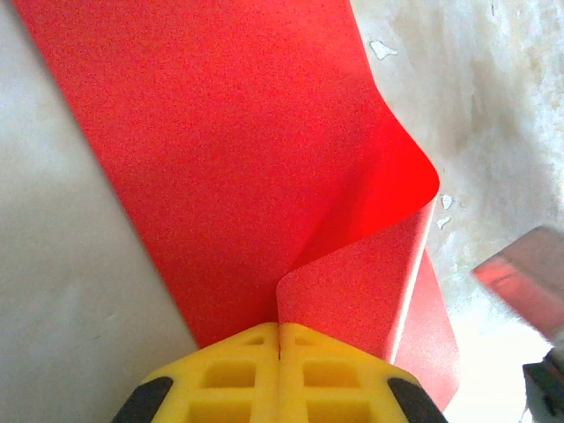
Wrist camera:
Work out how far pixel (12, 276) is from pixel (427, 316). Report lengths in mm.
140 millimetres
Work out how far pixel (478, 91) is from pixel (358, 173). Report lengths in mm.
111 millimetres
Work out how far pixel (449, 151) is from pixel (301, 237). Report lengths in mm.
99 millimetres
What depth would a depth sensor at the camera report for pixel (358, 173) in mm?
118 millimetres
